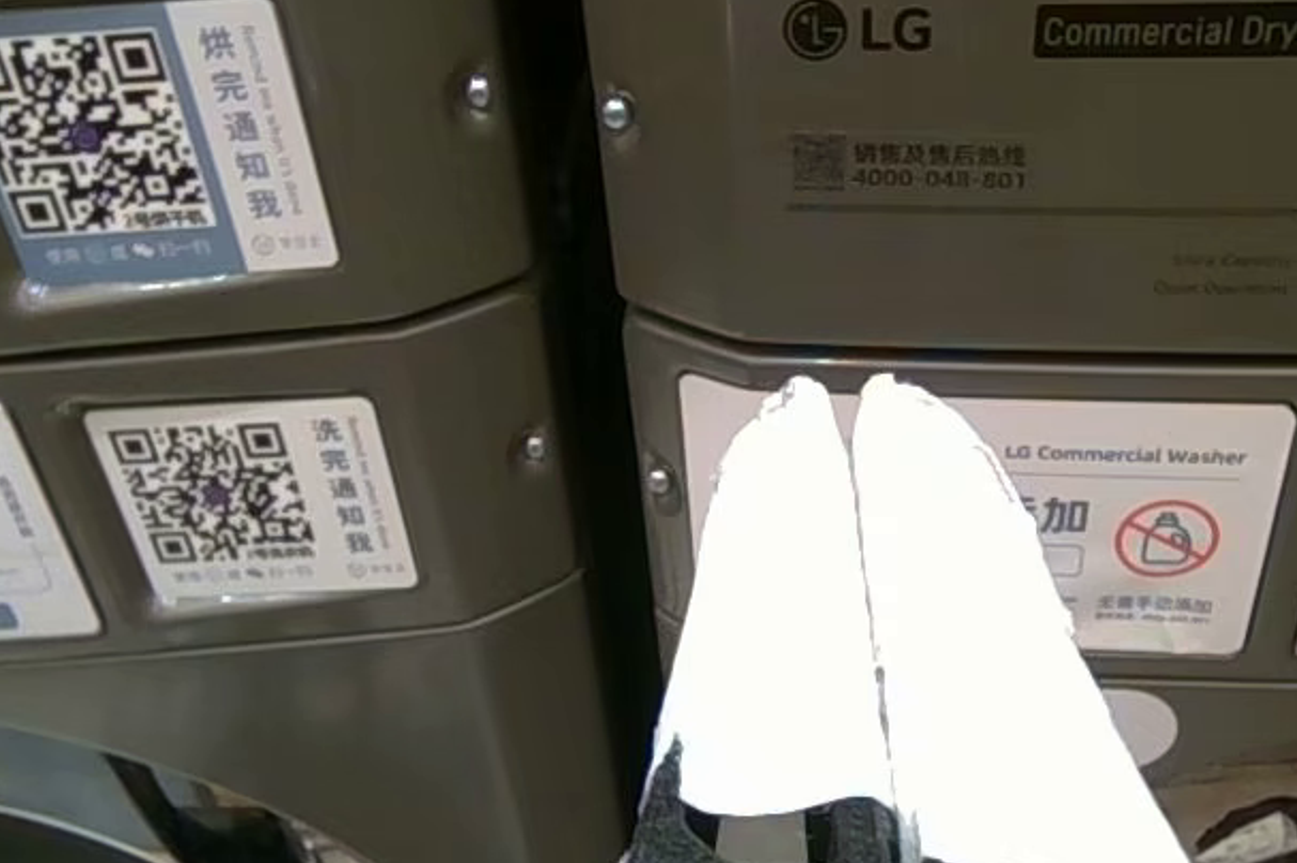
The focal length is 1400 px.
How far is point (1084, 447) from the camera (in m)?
0.448
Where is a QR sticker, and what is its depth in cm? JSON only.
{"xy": [75, 105], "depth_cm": 40.8}
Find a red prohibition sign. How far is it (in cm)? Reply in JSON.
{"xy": [1167, 539], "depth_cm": 46.9}
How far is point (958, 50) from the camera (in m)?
0.372
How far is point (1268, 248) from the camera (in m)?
0.399
